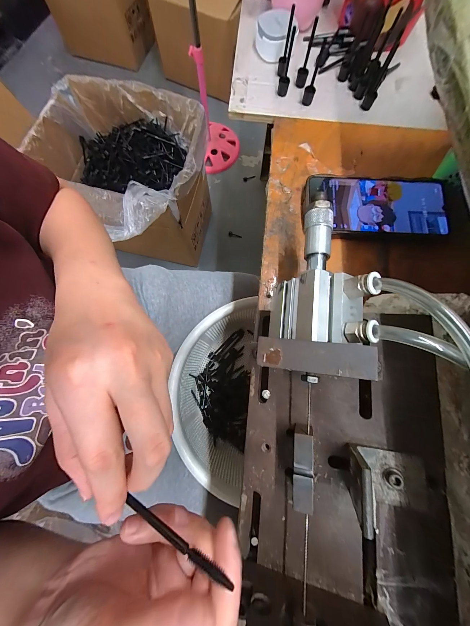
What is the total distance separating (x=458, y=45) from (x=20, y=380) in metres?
0.40

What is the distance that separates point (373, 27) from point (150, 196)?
0.50m

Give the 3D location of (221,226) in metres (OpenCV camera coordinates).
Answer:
(-0.067, -0.419, 1.070)

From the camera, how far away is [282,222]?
0.883ft

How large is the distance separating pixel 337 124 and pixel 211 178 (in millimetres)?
945

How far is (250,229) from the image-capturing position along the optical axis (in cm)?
104.3

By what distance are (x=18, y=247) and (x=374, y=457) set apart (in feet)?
1.02

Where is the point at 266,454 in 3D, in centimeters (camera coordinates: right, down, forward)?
(2.8, 12.4, 19.5)

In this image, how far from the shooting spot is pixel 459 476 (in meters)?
0.17

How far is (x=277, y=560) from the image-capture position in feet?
0.58

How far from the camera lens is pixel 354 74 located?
0.991 feet

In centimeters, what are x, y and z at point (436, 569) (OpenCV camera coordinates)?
(13.5, 17.2, 14.9)

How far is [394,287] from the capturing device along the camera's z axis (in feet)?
0.43

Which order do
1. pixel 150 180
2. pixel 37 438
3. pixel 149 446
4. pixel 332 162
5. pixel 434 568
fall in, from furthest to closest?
pixel 150 180
pixel 332 162
pixel 37 438
pixel 434 568
pixel 149 446

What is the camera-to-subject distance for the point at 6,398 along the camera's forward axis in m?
0.17

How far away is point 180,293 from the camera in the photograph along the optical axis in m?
0.41

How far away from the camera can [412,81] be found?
31.6 cm

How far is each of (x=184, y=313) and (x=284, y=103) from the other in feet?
1.14

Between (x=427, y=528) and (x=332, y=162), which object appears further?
(x=332, y=162)

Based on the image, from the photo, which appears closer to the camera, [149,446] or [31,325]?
[149,446]

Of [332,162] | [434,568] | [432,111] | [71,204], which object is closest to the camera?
[434,568]

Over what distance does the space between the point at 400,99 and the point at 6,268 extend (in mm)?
514

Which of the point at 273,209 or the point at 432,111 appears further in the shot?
the point at 432,111
